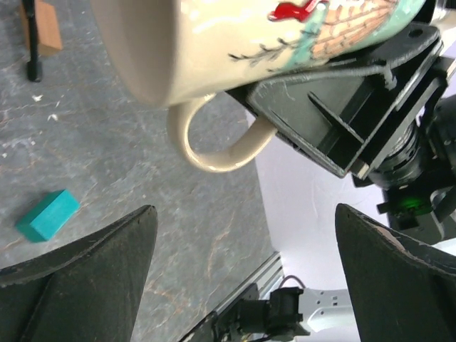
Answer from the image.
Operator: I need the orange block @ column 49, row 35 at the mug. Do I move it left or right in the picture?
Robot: Right.
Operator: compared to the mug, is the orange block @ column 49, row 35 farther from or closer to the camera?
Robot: Farther.
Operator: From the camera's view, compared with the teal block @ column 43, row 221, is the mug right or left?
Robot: Right.
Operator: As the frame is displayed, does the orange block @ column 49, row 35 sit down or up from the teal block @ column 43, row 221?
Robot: Up.
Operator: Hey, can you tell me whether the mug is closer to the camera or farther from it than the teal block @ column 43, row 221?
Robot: Closer.
